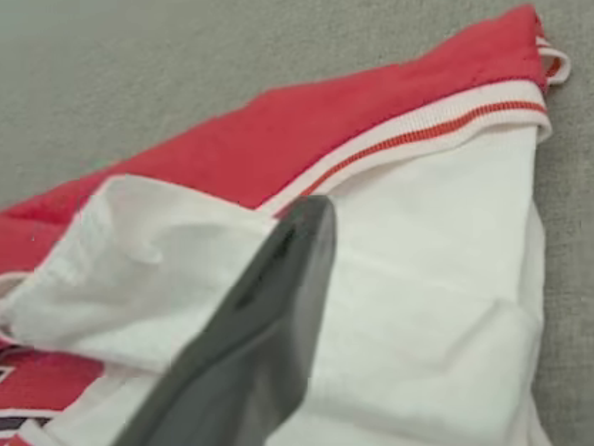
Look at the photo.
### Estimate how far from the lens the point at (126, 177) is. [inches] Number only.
6.9

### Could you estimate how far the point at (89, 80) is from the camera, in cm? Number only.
38.2

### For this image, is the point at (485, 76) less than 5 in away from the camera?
nope

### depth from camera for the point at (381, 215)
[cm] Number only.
18.2

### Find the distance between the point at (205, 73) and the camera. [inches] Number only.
12.6

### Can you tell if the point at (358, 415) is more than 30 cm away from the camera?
nope

